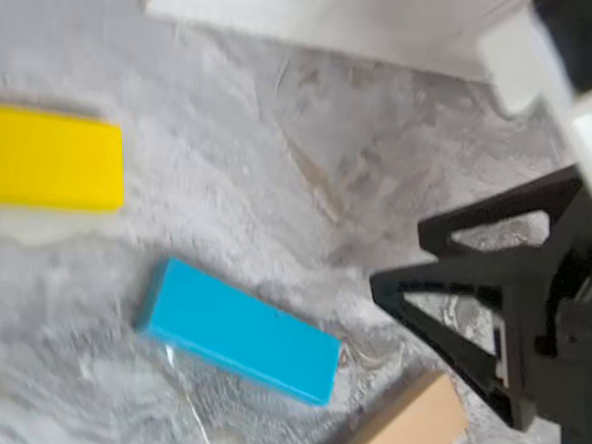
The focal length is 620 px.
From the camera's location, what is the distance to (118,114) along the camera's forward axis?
0.26 m

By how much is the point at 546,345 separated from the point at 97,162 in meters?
0.17

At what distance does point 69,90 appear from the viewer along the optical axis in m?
0.25

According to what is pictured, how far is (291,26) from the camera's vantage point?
0.975 feet

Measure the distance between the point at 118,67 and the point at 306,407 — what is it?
0.536 ft

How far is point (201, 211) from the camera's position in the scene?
0.886ft

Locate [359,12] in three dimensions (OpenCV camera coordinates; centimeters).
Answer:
(2.8, -9.1, 29.5)

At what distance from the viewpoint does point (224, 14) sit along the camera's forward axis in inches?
11.08

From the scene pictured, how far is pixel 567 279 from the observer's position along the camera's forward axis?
205mm

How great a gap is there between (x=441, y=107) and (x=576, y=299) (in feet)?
0.67

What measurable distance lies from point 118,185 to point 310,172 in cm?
10.7

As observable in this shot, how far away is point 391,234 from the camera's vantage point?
33.3 cm

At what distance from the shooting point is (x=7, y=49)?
9.36 inches

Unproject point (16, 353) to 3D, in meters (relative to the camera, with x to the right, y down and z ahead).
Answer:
(-0.101, 0.045, 0.214)

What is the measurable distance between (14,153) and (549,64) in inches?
6.86

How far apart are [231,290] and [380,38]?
15.0 centimetres

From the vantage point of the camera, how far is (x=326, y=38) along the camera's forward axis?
314mm

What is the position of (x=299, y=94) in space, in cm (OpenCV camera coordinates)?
(0.0, -6.0, 31.8)
